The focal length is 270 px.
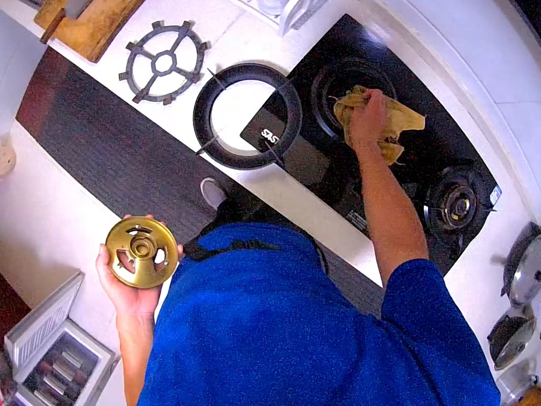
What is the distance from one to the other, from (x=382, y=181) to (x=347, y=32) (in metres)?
0.411

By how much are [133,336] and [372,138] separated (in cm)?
57.5

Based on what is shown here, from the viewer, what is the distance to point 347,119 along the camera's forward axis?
57.5cm

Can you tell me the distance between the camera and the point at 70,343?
1.371 m

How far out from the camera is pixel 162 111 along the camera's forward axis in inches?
23.51

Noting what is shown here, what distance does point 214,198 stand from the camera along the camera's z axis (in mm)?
1404

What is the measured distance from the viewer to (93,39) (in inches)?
19.98

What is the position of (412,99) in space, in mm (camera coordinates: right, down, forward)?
(376, -284, 612)

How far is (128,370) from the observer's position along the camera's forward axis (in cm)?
33.1

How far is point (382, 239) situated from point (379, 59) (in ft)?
1.559

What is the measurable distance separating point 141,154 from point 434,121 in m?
1.349

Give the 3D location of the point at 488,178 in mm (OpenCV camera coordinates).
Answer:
(685, -89, 641)

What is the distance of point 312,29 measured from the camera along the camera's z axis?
0.559 metres

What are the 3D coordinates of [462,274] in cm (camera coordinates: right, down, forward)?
(69.4, 25.1, 76.6)

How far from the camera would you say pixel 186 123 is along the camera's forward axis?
60.5cm

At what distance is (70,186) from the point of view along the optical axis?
1360 mm
